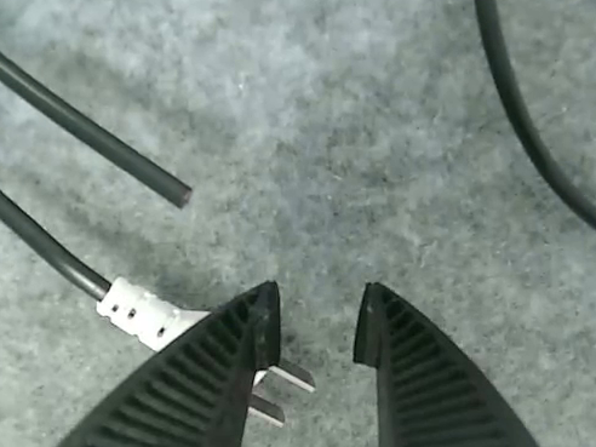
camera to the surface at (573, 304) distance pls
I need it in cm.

13.4 cm

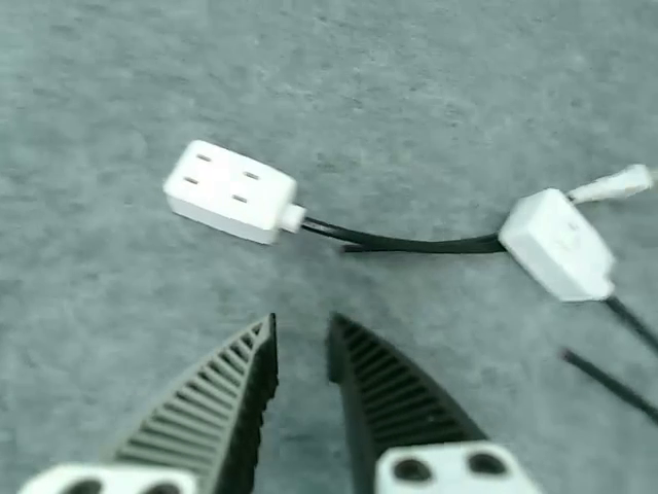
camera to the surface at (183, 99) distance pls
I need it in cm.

23.5 cm

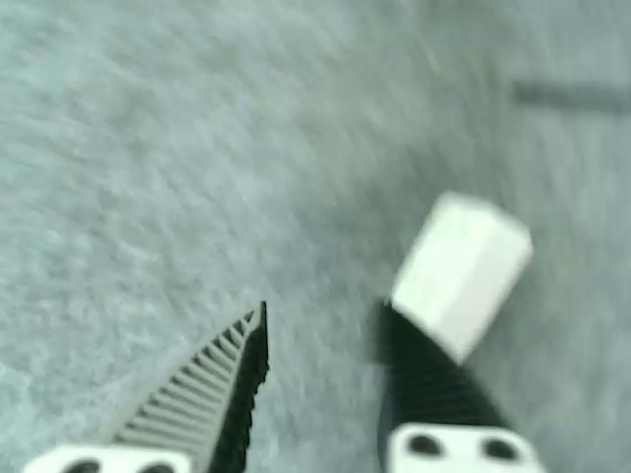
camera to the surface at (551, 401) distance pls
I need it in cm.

17.5 cm

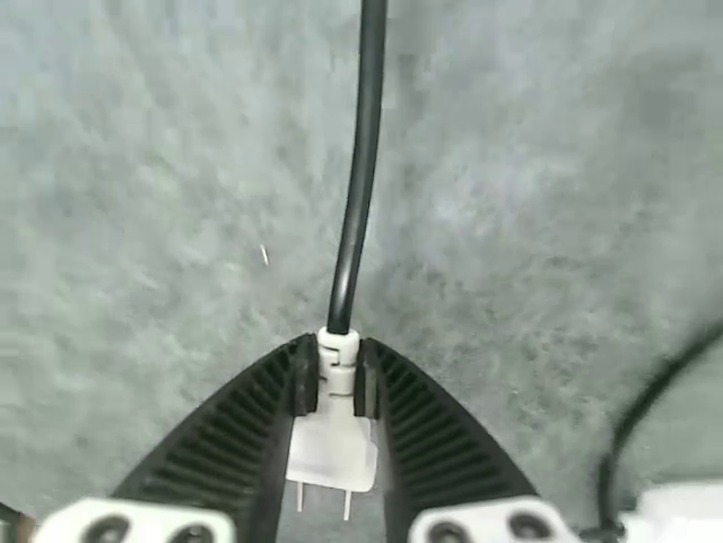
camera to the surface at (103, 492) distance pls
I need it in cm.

16.2 cm

